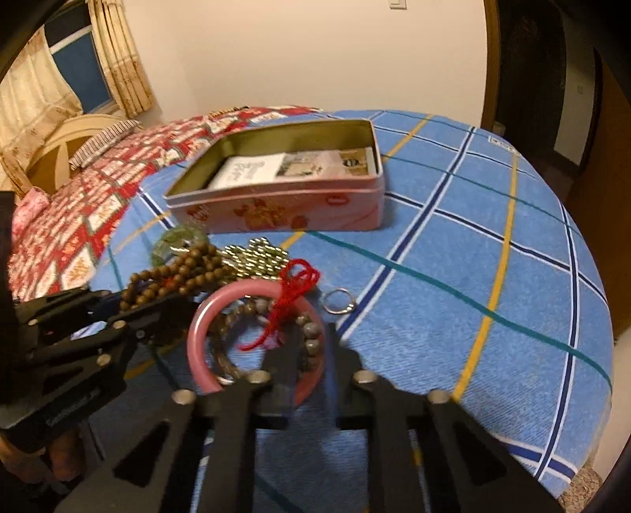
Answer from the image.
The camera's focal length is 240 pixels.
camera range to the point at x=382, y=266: 160 millimeters
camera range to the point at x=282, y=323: 118 millimeters
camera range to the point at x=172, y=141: 482 millimeters
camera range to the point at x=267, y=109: 516 millimeters
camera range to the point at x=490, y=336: 112 millimeters
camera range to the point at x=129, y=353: 87 millimeters
